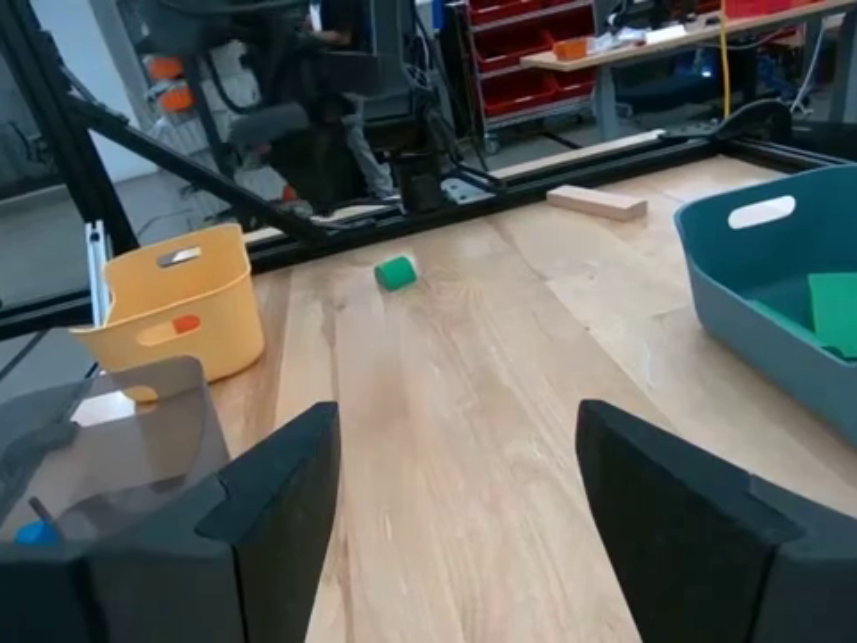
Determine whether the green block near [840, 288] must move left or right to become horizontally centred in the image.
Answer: left
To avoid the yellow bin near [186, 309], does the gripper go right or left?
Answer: right
